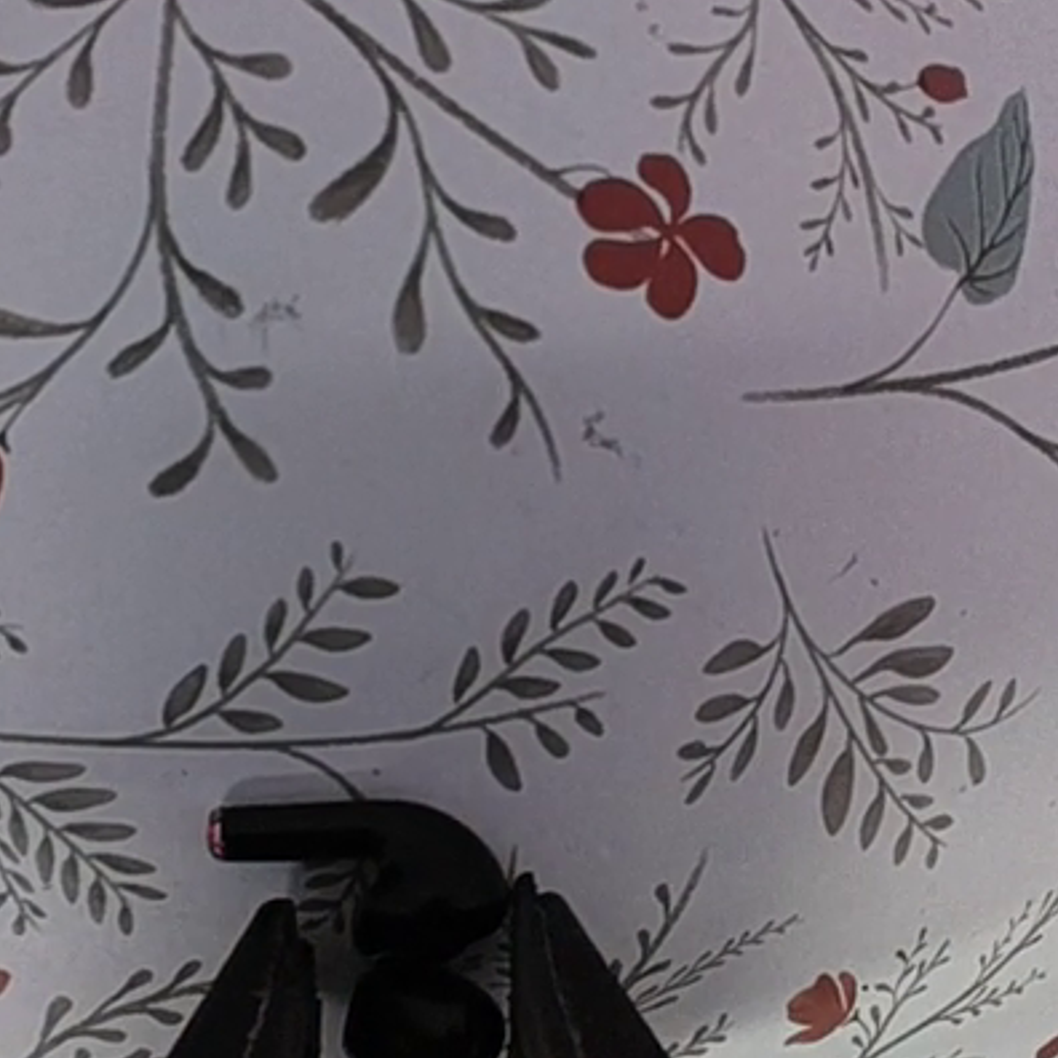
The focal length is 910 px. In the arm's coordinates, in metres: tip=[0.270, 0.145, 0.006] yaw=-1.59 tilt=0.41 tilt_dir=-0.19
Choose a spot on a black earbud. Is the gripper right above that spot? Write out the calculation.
Black earbud: at (423, 1032)
Where the gripper would land: (411, 934)
Offset right in the image ≈ 0.001 m
Offset up in the image ≈ -0.013 m
Image right, in the arm's axes = (cos(yaw), sin(yaw)) = (cos(-1.59), sin(-1.59)) = (-0.019, -1.000)
Image up, in the arm's axes = (-sin(yaw), cos(yaw)) = (1.000, -0.019)
Move = offset right · image right + offset up · image up = 0.001 · (-0.019, -1.000) + (-0.013) · (1.000, -0.019) = (-0.013, -0.001) m
Goal = tip + move = (0.270, 0.145) + (-0.013, -0.001) = (0.257, 0.144) m
Distance to move = √((-0.013)² + (-0.001)²) = 0.013 m
Lined up (within 0.02 m)? 0.013 < 0.02, so yes
